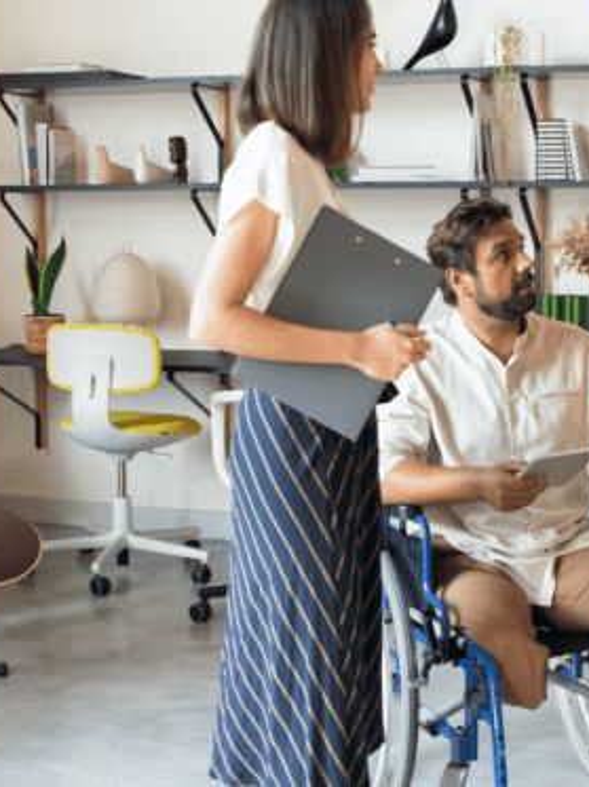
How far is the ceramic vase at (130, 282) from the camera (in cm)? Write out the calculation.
Edge pixels: (126, 248), (126, 325)
Real span ≈ 26.3 cm
Apparent span = 325 - 248 = 77 px
Focal length ≈ 1460 px
Distance from the camera = focal length · real span / apparent span = 1460 · 26.3 / 77 = 498.7 cm
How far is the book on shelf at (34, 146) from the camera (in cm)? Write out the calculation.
Edge pixels: (36, 98), (28, 183)
Real span ≈ 29.6 cm
Apparent span = √((36 - 28)² + (183 - 98)²) = 85 px
Distance from the camera = focal length · real span / apparent span = 1460 · 29.6 / 85 = 508.4 cm
